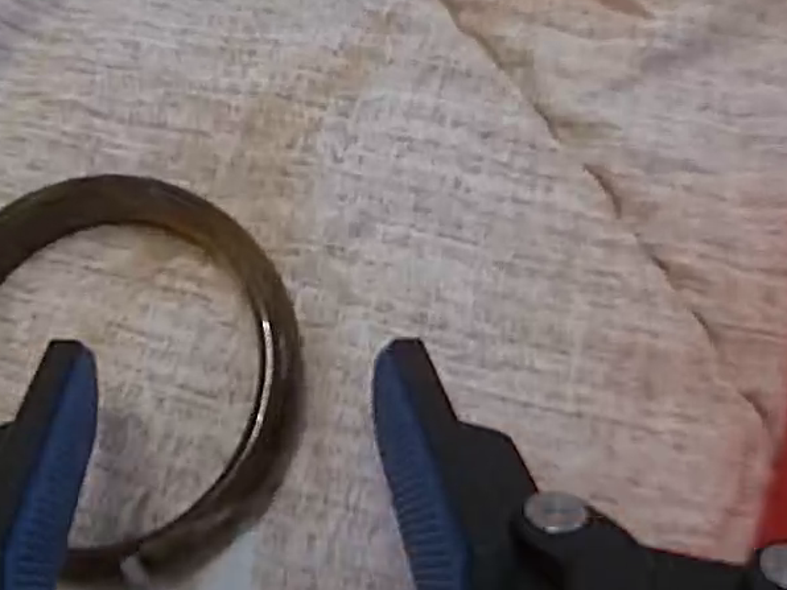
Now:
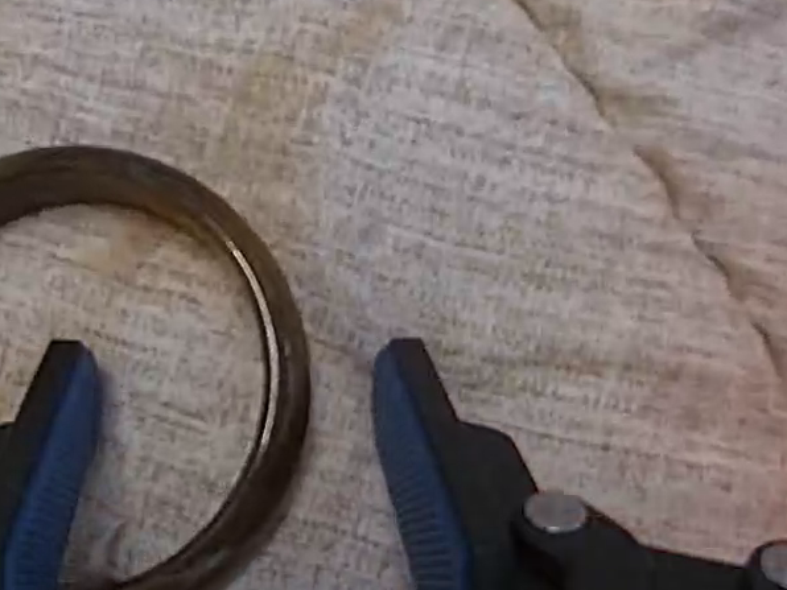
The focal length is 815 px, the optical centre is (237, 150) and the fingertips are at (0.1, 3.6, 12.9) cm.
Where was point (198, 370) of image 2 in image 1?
[208, 356]
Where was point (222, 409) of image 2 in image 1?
[230, 390]
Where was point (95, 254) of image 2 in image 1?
[122, 263]
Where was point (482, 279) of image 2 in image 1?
[460, 265]
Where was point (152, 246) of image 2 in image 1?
[169, 255]
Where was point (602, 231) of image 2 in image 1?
[560, 229]
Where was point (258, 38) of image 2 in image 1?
[261, 83]
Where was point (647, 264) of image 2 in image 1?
[600, 258]
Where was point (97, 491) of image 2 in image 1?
[123, 466]
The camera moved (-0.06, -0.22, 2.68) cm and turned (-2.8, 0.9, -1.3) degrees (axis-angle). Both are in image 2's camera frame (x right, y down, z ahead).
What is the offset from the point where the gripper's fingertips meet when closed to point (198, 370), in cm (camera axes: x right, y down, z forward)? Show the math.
Match in image 1: (208, 356)
Lens distortion: small
With the camera's turn undone = (208, 356) rotated by (2.8, -0.9, 1.3) degrees = (191, 313)
Parallax in y = 313 - 370 = -57 px
Pixels from centre = 313 - 150 = 163 px
Depth = (focal length * move down - pixels from centre * move ahead) / parallax = (815 * (-0.22) - 163 * 2.68) / (-57) = (-179.3 - 436.84) / (-57) = -616.14 / (-57) = 10.8 cm
Right of the camera = (x - centre x) * depth / focal length = (198 - 237) * 10.8 / 815 = -0.5 cm
Down from the camera = (y - centre y) * depth / focal length = (370 - 150) * 10.8 / 815 = 2.9 cm
From the fingertips = (right, down, depth) - fingertips = (-0.5, 2.9, 10.8) - (0.1, 3.6, 12.9) = (-0.6, -0.7, -2.1) cm
Between the fingers? maybe
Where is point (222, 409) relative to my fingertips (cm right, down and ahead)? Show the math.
Match in image 1: (230, 390)
Lens distortion: small
With the camera's turn undone = (230, 390) rotated by (2.8, -0.9, 1.3) degrees = (212, 347)
Parallax in y = 347 - 409 = -62 px
Pixels from centre = 347 - 150 = 197 px
Depth = (focal length * move down - pixels from centre * move ahead) / parallax = (815 * (-0.22) - 197 * 2.68) / (-62) = (-179.3 - 527.96) / (-62) = -707.26 / (-62) = 11.4 cm
Right of the camera ~ -0.2 cm
Down from the camera ~ 3.8 cm
From the fingertips = (right, down, depth) - fingertips = (-0.2, 3.8, 11.4) - (0.1, 3.6, 12.9) = (-0.3, 0.2, -1.5) cm
Between the fingers? yes
